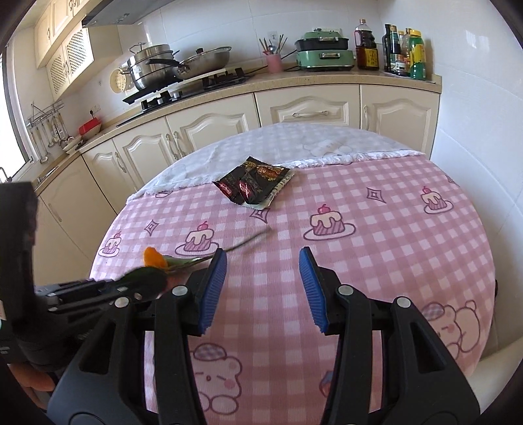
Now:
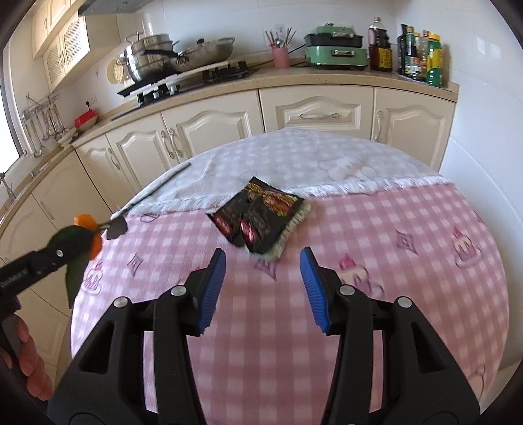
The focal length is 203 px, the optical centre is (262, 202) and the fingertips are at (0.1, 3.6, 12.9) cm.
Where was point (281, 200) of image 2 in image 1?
[271, 170]
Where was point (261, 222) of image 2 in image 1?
[255, 184]
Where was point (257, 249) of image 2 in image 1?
[252, 201]
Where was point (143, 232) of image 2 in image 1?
[158, 204]
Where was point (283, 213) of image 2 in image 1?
[273, 178]
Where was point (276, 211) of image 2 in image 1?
[267, 177]
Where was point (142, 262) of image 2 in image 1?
[158, 225]
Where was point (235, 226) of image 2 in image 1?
[235, 190]
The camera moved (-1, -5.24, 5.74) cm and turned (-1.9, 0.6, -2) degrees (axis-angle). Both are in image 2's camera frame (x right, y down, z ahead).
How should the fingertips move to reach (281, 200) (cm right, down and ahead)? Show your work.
Match in image 1: (271, 170)
Lens distortion: small
Without the rotation = (271, 170) rotated by (1.9, -0.6, 2) degrees = (270, 163)
Parallax in y = 163 - 200 = -37 px
Pixels from centre = 163 - 202 = -39 px
Depth = (focal length * move down - pixels from centre * move ahead) / parallax = (203 * (-5.24) - (-39) * 5.74) / (-37) = (-1063.72 - (-223.86)) / (-37) = -839.86 / (-37) = 22.7 cm
Right of the camera = (x - centre x) * depth / focal length = (281 - 262) * 22.7 / 203 = 2.1 cm
Down from the camera = (y - centre y) * depth / focal length = (200 - 202) * 22.7 / 203 = -0.2 cm
Offset = (right, down, depth) - fingertips = (2.1, -0.2, 22.7) - (0.1, 3.6, 12.9) = (2.0, -3.8, 9.8) cm
Between the fingers? no
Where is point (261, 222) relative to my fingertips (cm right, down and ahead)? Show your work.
Match in image 1: (255, 184)
Lens distortion: small
Without the rotation = (255, 184) rotated by (1.9, -0.6, 2) degrees = (254, 177)
Parallax in y = 177 - 222 = -45 px
Pixels from centre = 177 - 202 = -25 px
Depth = (focal length * move down - pixels from centre * move ahead) / parallax = (203 * (-5.24) - (-25) * 5.74) / (-45) = (-1063.72 - (-143.5)) / (-45) = -920.22 / (-45) = 20.4 cm
Right of the camera = (x - centre x) * depth / focal length = (261 - 262) * 20.4 / 203 = -0.1 cm
Down from the camera = (y - centre y) * depth / focal length = (222 - 202) * 20.4 / 203 = 2.0 cm
Offset = (right, down, depth) - fingertips = (-0.1, 2.0, 20.4) - (0.1, 3.6, 12.9) = (-0.2, -1.6, 7.5) cm
Between the fingers? no
